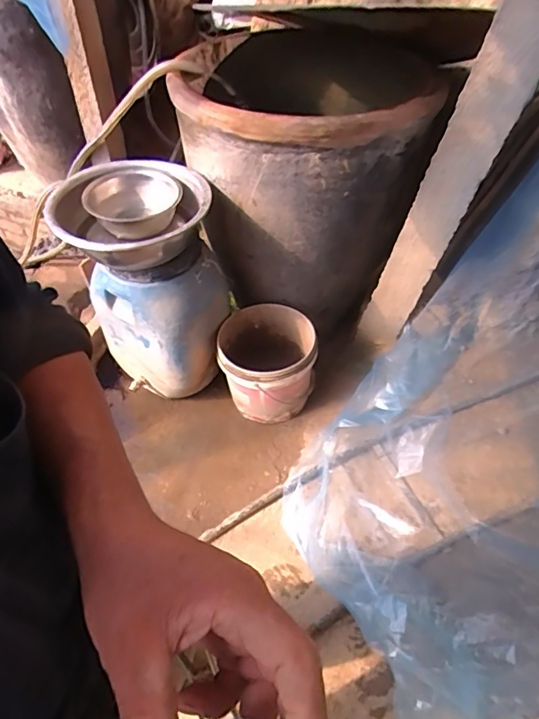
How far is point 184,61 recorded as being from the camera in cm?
145.6

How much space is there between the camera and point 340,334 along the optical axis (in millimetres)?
1783

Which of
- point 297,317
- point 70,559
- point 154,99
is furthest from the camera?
point 154,99

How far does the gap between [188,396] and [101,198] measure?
721 mm

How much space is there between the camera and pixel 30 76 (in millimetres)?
1833

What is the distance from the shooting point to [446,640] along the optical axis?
847 mm

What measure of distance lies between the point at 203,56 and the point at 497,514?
96.69 inches

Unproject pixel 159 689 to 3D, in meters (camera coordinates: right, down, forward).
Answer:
(-0.048, 0.145, 0.212)

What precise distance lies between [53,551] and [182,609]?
0.112m

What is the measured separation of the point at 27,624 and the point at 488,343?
1.657 m

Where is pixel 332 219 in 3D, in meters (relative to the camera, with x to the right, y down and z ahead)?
(0.176, -0.391, 1.348)

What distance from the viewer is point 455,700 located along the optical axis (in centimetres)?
83.7

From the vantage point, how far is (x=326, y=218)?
1.341 m

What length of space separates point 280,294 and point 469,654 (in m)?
1.102

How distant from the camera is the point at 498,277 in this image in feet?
4.458

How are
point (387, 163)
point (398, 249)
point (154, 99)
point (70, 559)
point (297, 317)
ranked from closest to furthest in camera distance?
1. point (70, 559)
2. point (387, 163)
3. point (398, 249)
4. point (297, 317)
5. point (154, 99)

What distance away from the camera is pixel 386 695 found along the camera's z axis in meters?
1.081

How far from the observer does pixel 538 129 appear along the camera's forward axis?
1.491 m

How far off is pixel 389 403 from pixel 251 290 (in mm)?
590

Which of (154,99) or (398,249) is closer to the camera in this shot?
(398,249)

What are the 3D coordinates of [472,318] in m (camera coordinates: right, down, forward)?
(0.680, -0.138, 1.608)

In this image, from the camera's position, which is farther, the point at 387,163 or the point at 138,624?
the point at 387,163

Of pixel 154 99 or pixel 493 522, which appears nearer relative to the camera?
pixel 493 522
